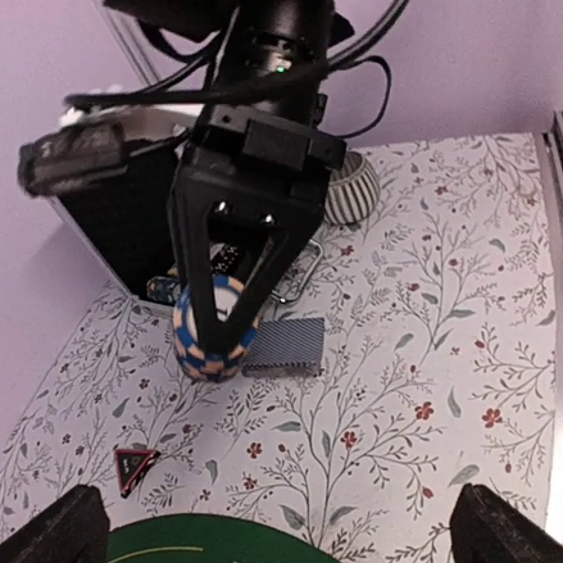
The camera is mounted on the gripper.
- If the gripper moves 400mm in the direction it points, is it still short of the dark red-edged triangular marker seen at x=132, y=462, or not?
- nope
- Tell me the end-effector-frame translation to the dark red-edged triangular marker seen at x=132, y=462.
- left by 16.5cm, down by 27.7cm, forward by 26.0cm
